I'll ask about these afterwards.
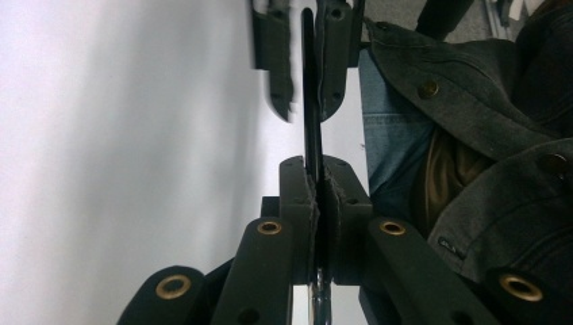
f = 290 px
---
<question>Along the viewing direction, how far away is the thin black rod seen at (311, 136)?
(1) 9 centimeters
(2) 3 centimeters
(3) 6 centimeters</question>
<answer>(1) 9 centimeters</answer>
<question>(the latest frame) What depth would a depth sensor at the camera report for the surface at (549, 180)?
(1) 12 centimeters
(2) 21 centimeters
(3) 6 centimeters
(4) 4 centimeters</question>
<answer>(2) 21 centimeters</answer>
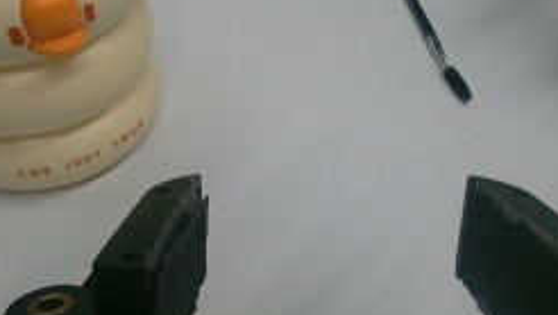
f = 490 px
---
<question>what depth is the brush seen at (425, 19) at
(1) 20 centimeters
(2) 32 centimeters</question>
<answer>(2) 32 centimeters</answer>
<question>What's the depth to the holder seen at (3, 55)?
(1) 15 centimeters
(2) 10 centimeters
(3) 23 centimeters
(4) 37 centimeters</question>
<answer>(1) 15 centimeters</answer>
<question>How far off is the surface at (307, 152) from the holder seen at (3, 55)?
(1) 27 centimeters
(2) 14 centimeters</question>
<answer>(2) 14 centimeters</answer>
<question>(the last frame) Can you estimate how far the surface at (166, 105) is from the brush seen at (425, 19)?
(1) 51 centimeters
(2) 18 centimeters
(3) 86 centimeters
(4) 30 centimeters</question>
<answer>(2) 18 centimeters</answer>
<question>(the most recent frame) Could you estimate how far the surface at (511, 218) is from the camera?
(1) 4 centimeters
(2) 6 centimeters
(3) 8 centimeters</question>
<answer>(3) 8 centimeters</answer>
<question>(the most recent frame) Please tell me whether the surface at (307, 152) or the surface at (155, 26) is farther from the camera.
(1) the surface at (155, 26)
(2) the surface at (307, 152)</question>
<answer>(1) the surface at (155, 26)</answer>
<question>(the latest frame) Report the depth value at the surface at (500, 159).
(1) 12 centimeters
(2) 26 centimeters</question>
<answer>(2) 26 centimeters</answer>
